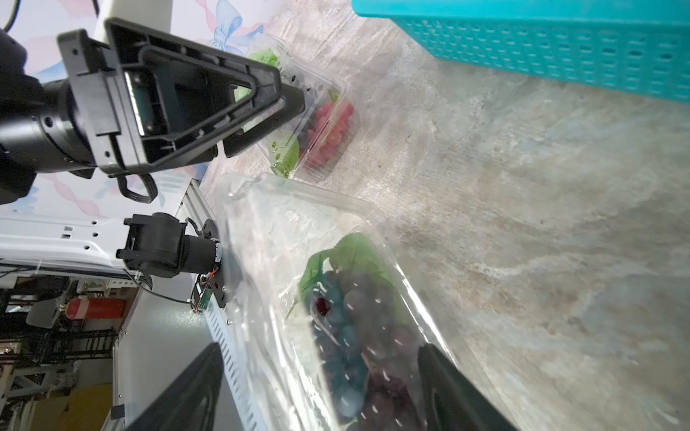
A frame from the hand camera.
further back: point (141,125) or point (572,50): point (572,50)
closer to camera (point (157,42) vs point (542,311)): point (157,42)
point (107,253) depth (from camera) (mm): 335
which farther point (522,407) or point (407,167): point (407,167)
